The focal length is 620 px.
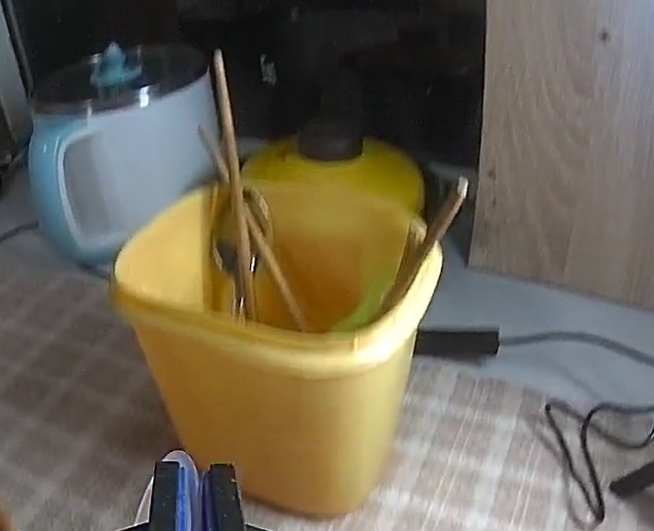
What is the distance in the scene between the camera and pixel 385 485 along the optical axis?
0.342m

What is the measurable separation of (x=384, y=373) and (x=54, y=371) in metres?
0.278

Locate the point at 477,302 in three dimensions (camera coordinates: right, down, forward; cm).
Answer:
(12.1, 2.7, 48.4)

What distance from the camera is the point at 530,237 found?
19.21 inches

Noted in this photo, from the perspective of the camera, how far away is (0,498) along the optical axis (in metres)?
0.324

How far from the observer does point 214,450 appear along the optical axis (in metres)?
0.320

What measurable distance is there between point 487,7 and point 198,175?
0.288 m

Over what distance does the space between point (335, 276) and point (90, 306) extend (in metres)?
0.245

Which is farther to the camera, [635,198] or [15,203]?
[15,203]

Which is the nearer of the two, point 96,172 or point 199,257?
point 199,257

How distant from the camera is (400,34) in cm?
56.2

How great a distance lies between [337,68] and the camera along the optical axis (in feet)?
1.990

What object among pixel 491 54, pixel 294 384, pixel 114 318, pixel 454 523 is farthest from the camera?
pixel 114 318

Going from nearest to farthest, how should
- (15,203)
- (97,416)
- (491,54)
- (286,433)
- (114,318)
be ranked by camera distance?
(286,433)
(97,416)
(491,54)
(114,318)
(15,203)

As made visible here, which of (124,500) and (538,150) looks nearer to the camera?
(124,500)

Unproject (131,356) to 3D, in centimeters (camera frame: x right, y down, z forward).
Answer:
(-14.3, 6.7, 43.4)

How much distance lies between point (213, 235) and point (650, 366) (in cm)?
33.4

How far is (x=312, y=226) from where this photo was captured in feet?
1.108

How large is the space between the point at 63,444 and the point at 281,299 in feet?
0.577

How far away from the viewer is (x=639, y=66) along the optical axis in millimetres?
395

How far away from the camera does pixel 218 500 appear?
4.12 inches

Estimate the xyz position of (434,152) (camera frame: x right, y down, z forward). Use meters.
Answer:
(0.112, -0.114, 0.619)

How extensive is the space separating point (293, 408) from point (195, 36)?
1.648ft
